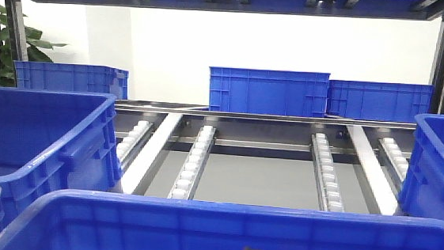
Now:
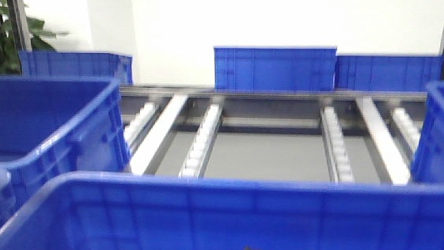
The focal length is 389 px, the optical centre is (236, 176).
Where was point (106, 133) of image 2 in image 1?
[99, 149]
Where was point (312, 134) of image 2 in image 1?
[303, 159]
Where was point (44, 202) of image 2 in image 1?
[33, 219]
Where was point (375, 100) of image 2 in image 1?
[365, 126]
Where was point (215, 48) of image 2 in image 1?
[211, 67]
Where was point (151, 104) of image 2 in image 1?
[145, 122]
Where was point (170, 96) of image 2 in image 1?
[164, 114]
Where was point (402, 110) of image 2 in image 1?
[391, 138]
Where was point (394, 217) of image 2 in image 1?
[381, 248]
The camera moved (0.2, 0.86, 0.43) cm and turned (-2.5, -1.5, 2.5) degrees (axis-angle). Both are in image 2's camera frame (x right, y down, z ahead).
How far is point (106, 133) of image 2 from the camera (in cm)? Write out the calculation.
Match in image 1: (99, 149)
Lens distortion: small
Corrected for the turn = (99, 149) rotated by (2.5, 1.5, -2.5) degrees = (108, 138)
Parallax in y = 138 - 133 = 5 px, too small to triangulate
Depth ≈ 64.5 cm
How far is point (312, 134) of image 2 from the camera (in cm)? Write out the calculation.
Match in image 1: (303, 159)
Lens distortion: small
Corrected for the turn = (303, 159) rotated by (2.5, 1.5, -2.5) degrees = (313, 139)
Parallax in y = 139 - 134 = 5 px, too small to triangulate
Depth ≈ 104.3 cm
